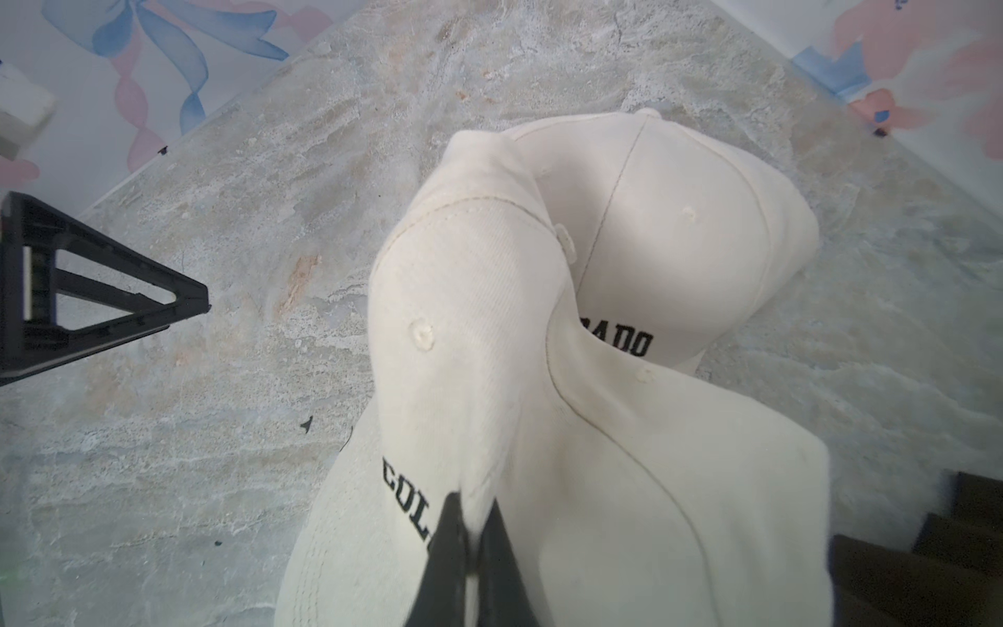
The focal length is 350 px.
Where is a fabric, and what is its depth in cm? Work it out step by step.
Location: (695, 229)
Edge pixels: (634, 114), (724, 333)
Span in pixels = √((724 - 634)² + (333 - 114)²) = 237 px
Real span ≈ 10.6 cm
Depth = focal length · real span / span in pixels = 350 · 10.6 / 237 = 15.7 cm
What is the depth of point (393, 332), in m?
0.096
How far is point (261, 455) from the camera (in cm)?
26.0
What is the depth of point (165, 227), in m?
0.325
